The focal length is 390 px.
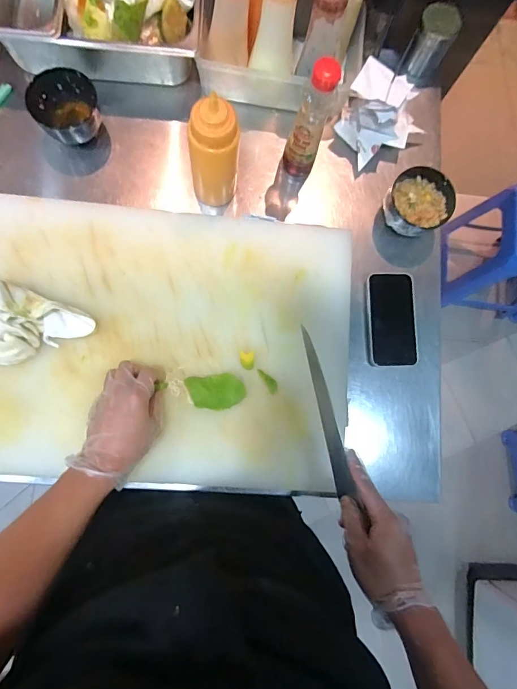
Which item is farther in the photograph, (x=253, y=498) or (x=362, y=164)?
(x=362, y=164)

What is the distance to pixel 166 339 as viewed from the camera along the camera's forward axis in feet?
1.867

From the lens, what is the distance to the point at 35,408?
54.0 cm

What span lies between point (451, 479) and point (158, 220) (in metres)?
1.429

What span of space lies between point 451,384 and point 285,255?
1.145m

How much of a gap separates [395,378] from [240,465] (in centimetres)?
27.1

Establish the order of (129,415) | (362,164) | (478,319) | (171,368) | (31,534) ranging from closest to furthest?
(31,534) → (129,415) → (171,368) → (362,164) → (478,319)

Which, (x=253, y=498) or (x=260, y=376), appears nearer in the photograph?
(x=253, y=498)

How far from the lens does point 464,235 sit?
1569mm

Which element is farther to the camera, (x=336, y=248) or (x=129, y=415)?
(x=336, y=248)

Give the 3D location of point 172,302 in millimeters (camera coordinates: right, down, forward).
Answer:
(-126, -62, 576)

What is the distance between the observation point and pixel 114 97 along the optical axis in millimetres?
637

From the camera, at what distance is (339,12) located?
502 millimetres

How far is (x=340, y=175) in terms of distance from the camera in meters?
0.649

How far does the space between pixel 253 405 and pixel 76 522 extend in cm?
25.7

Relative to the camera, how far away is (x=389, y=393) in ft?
1.992

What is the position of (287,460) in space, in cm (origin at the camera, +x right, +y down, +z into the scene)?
(3.9, 16.1, 54.4)

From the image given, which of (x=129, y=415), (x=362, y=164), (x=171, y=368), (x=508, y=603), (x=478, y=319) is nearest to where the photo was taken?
(x=129, y=415)

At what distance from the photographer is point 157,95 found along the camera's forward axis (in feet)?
2.130

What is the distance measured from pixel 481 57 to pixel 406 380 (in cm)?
185.8

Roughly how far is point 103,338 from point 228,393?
0.195m

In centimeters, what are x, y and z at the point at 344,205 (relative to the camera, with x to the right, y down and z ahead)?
(14.2, -23.0, 65.1)

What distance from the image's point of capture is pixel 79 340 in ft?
1.833
